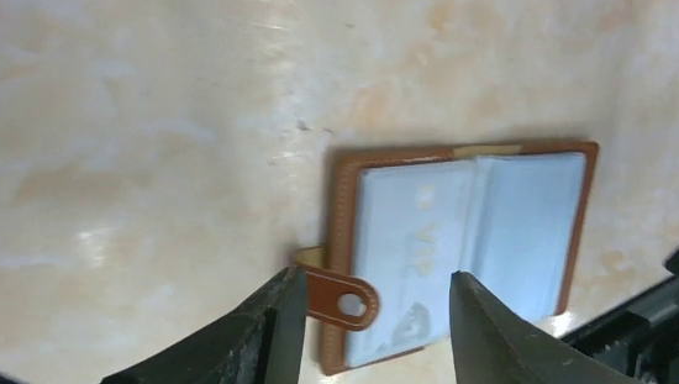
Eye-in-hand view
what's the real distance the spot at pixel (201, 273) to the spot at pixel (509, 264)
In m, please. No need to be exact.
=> About 0.16 metres, straight-line.
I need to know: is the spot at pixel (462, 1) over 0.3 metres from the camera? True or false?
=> False
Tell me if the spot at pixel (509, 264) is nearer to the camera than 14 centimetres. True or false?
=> False
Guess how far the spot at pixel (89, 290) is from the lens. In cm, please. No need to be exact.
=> Roughly 18 centimetres.
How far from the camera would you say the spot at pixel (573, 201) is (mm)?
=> 283 millimetres, roughly.
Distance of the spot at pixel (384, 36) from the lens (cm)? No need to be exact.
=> Looks like 21 centimetres.
